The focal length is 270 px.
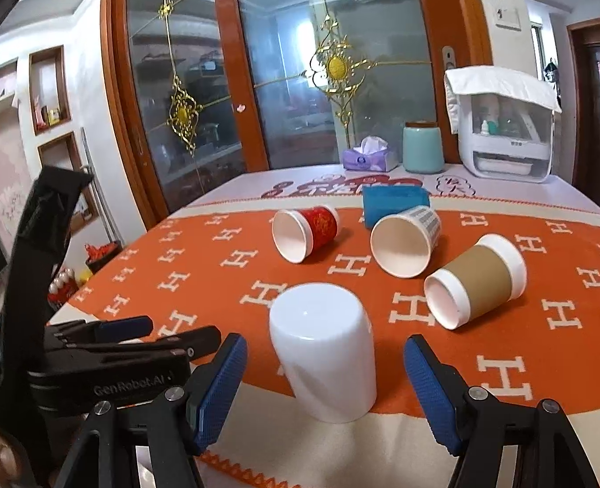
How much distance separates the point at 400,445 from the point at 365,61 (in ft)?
3.054

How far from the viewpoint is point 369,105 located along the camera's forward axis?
792 mm

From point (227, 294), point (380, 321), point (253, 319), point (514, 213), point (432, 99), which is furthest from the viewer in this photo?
point (432, 99)

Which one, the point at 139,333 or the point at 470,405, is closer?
the point at 470,405

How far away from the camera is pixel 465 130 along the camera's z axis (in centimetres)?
56.8

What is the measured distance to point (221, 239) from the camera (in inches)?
19.99

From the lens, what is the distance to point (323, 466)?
0.453 ft

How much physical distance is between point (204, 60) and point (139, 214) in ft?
3.090

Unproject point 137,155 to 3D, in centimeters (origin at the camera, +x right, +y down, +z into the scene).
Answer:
(-88.0, -49.3, 122.3)

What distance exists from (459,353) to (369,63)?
855 mm

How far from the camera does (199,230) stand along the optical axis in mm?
581

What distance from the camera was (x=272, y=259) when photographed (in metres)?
0.400

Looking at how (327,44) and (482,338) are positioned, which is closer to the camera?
(482,338)

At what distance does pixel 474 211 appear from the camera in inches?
16.42

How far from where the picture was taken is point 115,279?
1.544ft

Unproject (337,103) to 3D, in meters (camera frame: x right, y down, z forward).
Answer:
(0.113, -0.473, 0.817)

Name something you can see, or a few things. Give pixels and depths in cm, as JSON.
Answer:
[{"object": "plain white cup", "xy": [325, 355], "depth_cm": 13.3}, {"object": "cloth", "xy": [225, 259], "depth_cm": 42.9}, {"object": "tissue box", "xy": [369, 158], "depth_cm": 71.9}]

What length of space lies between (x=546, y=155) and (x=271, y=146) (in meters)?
0.905
